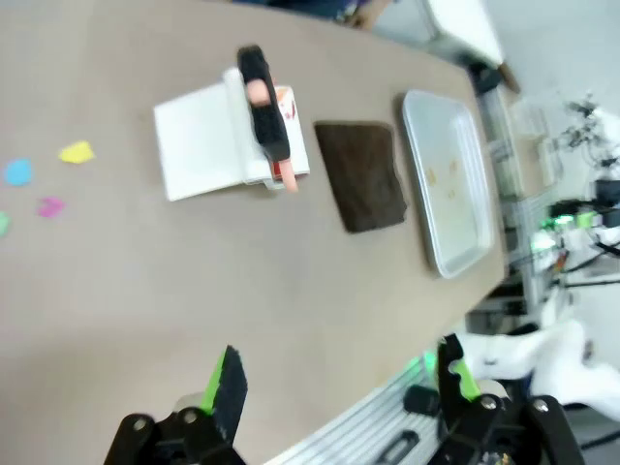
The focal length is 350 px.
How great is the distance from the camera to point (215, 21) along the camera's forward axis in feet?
1.265

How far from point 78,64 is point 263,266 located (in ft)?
1.038

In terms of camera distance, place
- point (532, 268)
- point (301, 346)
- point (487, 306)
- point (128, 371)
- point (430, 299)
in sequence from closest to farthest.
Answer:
point (128, 371), point (301, 346), point (430, 299), point (532, 268), point (487, 306)

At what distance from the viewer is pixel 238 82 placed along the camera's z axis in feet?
1.025

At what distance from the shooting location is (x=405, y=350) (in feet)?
1.870

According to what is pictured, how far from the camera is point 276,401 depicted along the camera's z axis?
0.406 meters

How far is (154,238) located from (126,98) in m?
0.154

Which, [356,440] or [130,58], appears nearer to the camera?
[130,58]

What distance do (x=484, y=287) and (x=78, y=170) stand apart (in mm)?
828

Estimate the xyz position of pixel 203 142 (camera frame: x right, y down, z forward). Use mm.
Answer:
(-108, -96, 336)

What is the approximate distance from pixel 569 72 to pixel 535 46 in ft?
1.330

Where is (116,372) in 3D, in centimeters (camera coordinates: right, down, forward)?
(-19.2, 13.4, 29.5)

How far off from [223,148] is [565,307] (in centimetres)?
271.7

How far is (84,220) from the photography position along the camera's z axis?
291 millimetres

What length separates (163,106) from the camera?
0.342m

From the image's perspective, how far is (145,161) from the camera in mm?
332

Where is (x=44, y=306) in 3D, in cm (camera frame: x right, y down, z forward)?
(-24.8, 6.4, 25.8)

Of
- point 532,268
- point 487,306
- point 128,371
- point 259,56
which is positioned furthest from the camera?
point 487,306

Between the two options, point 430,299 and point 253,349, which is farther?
point 430,299

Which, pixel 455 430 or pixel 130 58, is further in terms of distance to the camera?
pixel 130 58

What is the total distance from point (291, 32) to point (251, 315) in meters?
0.400

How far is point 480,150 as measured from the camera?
82.8cm

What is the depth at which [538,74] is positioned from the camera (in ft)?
8.453
